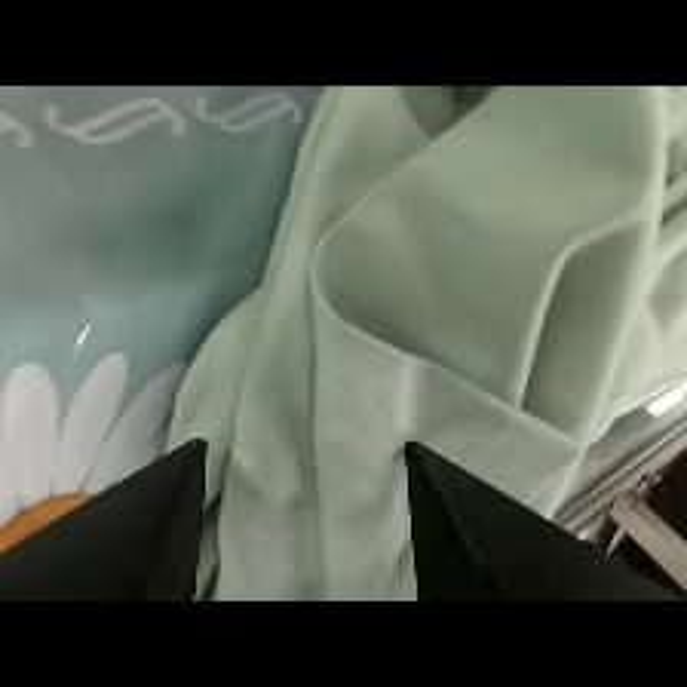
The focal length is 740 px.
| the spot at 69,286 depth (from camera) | 173 millimetres |
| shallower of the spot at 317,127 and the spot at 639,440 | the spot at 317,127 |
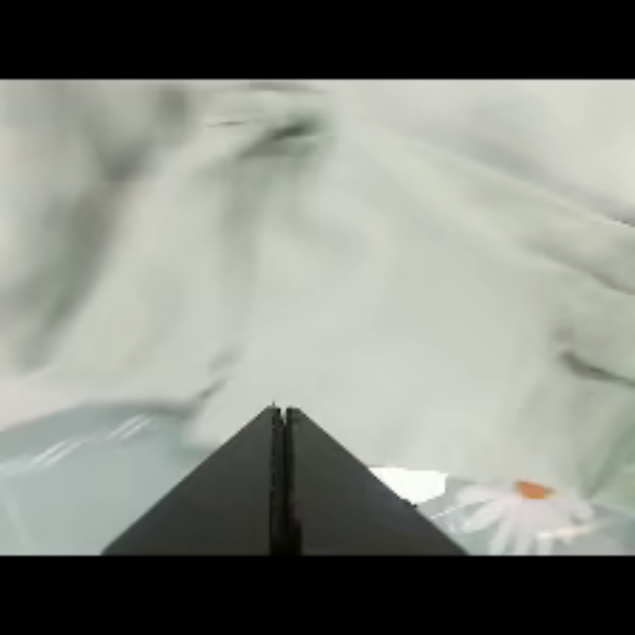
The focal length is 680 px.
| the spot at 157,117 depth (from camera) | 285 millimetres |
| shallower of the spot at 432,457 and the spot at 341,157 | the spot at 341,157 |
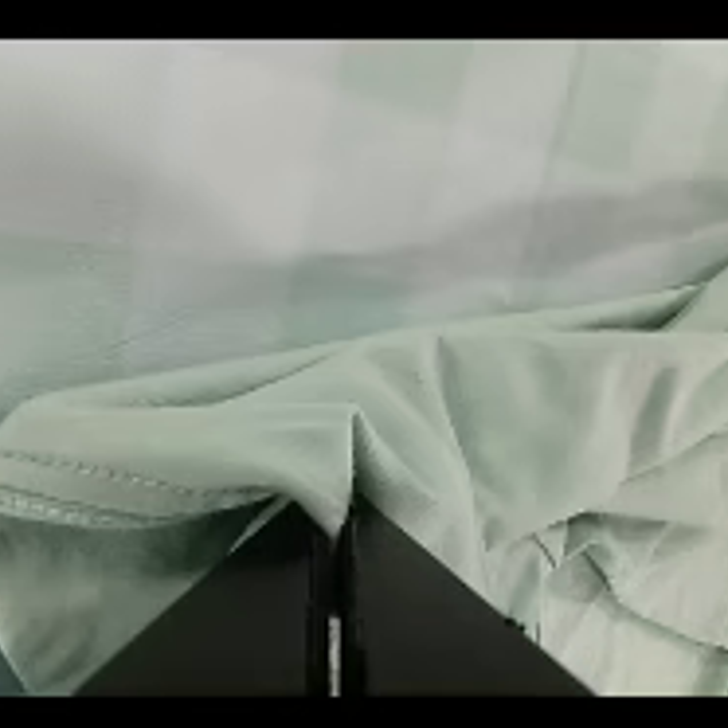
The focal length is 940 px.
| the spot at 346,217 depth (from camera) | 217 millimetres |
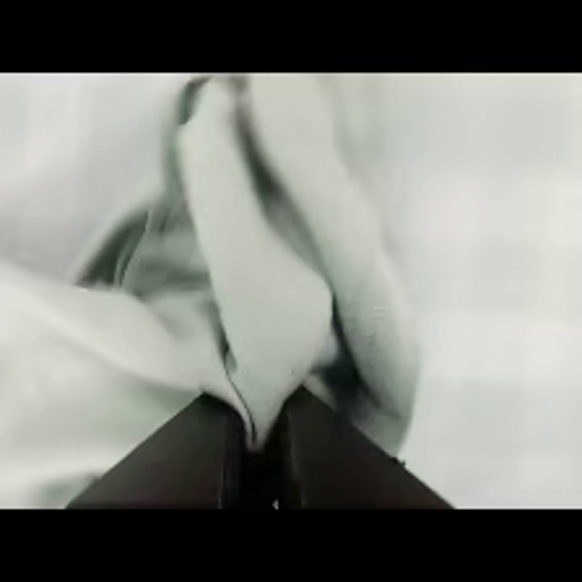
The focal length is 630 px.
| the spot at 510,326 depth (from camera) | 378 millimetres |
